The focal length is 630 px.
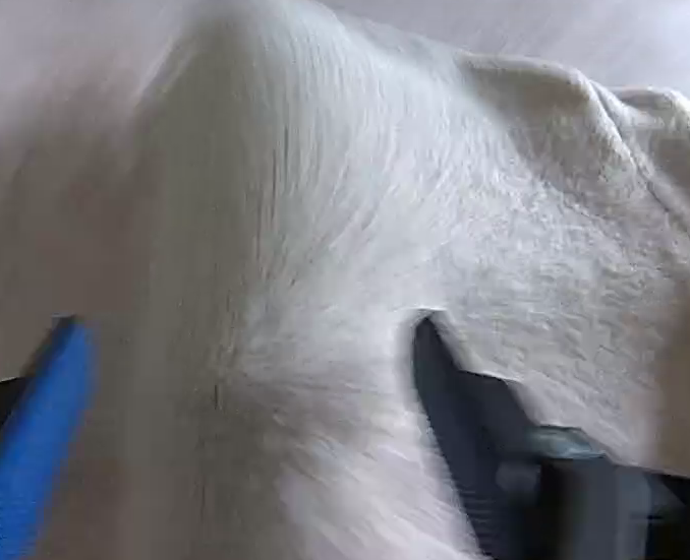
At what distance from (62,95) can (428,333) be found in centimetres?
24.9

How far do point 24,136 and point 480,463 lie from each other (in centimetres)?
25.6

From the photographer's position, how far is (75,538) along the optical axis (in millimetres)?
170

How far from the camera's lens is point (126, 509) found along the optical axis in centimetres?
18.1

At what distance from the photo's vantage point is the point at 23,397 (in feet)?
0.29

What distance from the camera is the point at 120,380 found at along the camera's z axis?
8.12 inches

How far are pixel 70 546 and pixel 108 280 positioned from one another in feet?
0.34

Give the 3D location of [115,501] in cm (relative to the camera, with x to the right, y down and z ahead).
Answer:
(-6.9, 7.3, 18.1)

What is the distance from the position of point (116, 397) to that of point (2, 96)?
0.17 meters

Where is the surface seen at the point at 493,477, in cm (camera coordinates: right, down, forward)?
(2.1, 2.8, 8.4)

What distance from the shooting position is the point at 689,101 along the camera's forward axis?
1.569ft

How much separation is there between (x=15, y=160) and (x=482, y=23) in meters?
0.36

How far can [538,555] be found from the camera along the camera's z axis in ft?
0.24

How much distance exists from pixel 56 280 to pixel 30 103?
11.0cm

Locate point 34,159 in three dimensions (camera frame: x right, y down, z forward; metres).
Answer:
(-0.139, -0.051, 0.253)

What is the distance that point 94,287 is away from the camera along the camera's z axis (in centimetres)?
22.5

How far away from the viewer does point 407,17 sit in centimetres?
42.4

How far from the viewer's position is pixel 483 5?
474mm
